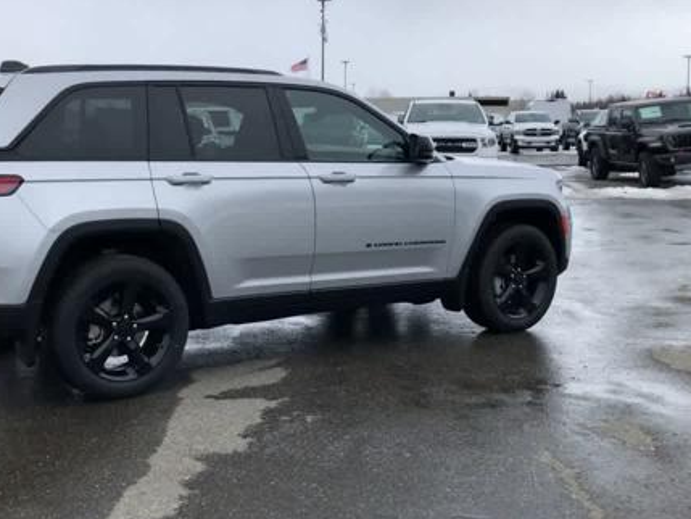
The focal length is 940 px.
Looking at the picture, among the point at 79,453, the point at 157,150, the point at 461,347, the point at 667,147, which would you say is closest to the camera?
the point at 79,453

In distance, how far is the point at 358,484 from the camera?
420cm

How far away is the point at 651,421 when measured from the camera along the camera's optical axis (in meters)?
5.14

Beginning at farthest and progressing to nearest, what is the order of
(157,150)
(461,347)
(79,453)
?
(461,347) > (157,150) > (79,453)

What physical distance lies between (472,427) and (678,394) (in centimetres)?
146

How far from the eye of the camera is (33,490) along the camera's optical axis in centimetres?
406

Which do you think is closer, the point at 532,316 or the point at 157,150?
the point at 157,150

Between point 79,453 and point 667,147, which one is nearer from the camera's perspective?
point 79,453

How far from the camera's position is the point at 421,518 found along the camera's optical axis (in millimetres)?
3856

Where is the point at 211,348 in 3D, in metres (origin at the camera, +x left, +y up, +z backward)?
(0.95, -0.64, -6.67)

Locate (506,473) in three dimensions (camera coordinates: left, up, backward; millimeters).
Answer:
(-736, -977, -4371)

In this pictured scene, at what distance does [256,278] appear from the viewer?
5733 mm

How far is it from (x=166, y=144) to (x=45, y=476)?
207cm

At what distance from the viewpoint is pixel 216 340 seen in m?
6.90

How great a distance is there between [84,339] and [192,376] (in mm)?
905

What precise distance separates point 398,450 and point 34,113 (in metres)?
2.63

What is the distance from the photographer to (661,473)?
4.42m

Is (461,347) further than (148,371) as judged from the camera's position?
Yes

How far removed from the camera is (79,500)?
156 inches

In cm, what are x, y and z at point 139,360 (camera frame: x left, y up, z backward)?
(120, -59, -544)

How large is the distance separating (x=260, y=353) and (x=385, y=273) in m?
1.05

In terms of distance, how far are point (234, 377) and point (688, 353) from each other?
10.2ft

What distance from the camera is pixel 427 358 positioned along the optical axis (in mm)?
6395
